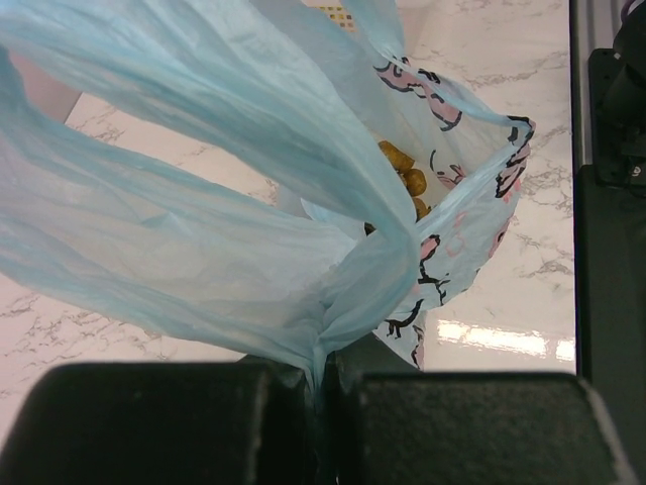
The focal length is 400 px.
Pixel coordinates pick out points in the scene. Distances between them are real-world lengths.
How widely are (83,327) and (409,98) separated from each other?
455 millimetres

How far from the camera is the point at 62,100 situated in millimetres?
605

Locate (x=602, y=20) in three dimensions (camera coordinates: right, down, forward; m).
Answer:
(0.366, -0.299, 0.526)

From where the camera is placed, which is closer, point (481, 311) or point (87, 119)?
point (481, 311)

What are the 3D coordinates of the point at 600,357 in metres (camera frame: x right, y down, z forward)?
(0.252, 0.105, 0.363)

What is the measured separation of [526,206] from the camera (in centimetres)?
43.7

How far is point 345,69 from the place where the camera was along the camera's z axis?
16.9 centimetres

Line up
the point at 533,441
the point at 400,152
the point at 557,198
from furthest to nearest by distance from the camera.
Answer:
the point at 557,198
the point at 400,152
the point at 533,441

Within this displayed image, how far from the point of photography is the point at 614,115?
441 millimetres

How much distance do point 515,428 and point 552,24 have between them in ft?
2.180

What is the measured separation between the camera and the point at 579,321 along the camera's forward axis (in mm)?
382

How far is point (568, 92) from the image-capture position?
0.489m

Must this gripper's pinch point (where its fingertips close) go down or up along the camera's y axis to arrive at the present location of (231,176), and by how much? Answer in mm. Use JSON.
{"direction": "up", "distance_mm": 105}

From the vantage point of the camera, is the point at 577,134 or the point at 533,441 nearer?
the point at 533,441

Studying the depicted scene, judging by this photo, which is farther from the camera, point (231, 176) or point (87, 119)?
point (87, 119)

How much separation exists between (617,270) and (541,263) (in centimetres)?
7.0

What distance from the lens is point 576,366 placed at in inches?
14.41

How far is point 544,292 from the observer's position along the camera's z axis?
39.7 centimetres

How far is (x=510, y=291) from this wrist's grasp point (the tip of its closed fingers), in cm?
31.6

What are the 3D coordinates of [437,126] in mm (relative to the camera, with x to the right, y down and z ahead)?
(47, -51, 172)

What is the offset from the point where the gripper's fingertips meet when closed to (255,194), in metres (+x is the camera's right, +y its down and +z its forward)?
(-0.089, -0.080, 0.344)

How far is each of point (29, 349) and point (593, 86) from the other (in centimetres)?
73.6

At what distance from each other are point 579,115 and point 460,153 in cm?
40.4

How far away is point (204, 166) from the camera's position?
523 millimetres

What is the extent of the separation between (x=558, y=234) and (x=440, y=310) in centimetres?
15.3

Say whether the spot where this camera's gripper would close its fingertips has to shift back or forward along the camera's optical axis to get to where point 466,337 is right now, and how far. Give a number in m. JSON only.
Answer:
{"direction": "forward", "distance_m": 0.241}

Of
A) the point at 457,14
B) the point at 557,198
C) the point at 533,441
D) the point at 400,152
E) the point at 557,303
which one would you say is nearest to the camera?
the point at 533,441
